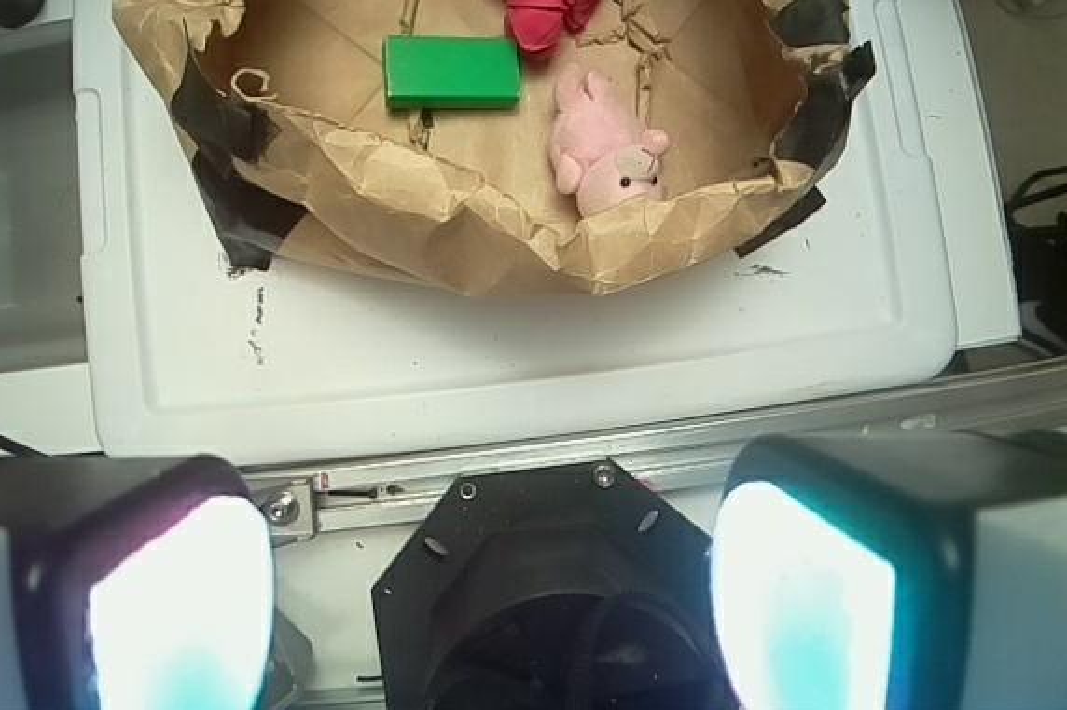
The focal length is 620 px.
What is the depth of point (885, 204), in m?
0.30
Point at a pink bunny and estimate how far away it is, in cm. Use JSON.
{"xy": [601, 153], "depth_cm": 27.3}
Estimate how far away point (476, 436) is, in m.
0.29
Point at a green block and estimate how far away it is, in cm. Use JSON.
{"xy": [431, 71], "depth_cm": 29.1}
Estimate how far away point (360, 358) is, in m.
0.29
